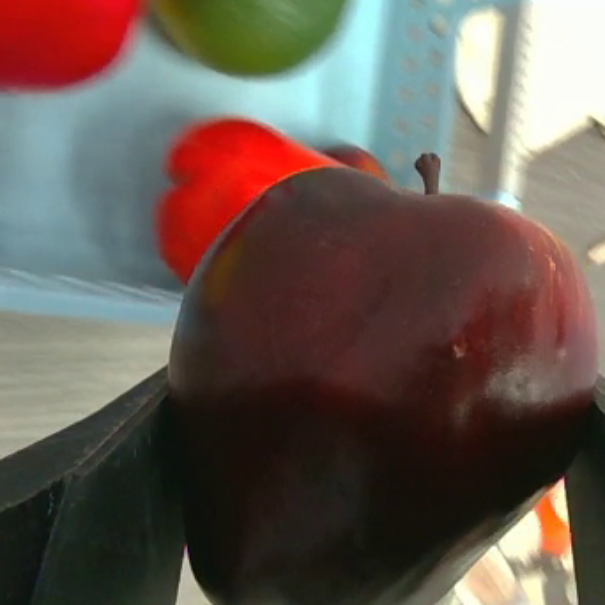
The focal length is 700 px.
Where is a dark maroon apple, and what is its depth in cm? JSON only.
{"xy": [382, 359], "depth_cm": 9.7}
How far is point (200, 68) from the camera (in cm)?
27.1
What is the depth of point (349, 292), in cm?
10.0
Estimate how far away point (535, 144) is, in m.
0.393
